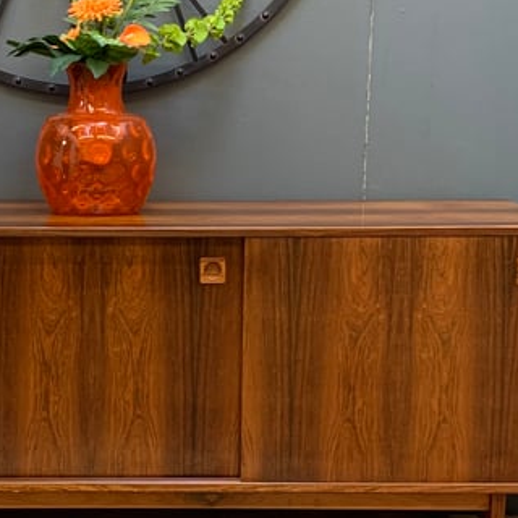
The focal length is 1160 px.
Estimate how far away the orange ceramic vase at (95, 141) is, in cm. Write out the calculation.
Endpoints: (78, 63), (78, 218)
True size ≈ 29.4 cm
Apparent size = 218 - 63 = 155 px
Distance = focal length * true size / apparent size = 1160 * 29.4 / 155 = 220.0 cm
